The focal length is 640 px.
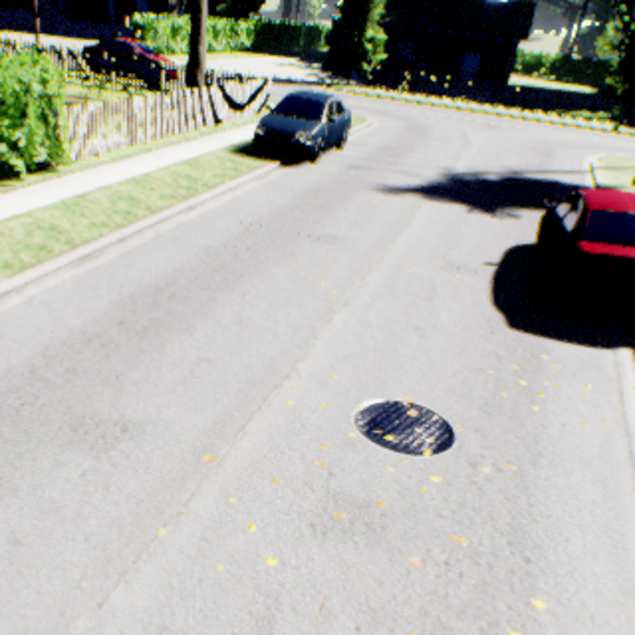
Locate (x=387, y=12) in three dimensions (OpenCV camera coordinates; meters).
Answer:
(4.97, -22.36, 54.14)

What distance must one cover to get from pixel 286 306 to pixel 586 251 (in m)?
4.72

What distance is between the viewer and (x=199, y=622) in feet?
14.0

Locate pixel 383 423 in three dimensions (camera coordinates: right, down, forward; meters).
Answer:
(0.74, 1.24, 7.19)

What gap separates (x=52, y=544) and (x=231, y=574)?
147cm

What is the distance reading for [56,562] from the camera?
4.56 metres

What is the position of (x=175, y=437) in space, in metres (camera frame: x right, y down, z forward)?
(-1.47, 1.25, 6.35)

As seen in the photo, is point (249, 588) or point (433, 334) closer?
point (249, 588)

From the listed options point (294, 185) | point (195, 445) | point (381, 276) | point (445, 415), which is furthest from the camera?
point (294, 185)

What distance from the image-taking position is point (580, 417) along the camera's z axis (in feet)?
26.3

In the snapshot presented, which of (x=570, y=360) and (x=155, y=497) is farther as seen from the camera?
(x=570, y=360)

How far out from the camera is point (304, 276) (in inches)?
443

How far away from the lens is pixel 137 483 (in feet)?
18.4

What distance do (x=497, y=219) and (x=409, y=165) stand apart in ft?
19.1

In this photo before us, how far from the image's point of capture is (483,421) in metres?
7.56

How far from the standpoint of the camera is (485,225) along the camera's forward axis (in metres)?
16.1

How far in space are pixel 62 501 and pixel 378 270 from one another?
26.0 feet

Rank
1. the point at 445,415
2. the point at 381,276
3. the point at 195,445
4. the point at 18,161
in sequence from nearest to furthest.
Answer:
the point at 195,445 < the point at 445,415 < the point at 381,276 < the point at 18,161

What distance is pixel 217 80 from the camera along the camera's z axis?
1142 inches

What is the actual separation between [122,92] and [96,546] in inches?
1112

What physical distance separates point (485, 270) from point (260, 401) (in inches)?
276

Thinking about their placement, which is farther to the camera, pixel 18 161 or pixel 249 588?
pixel 18 161

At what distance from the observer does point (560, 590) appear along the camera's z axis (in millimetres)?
5168
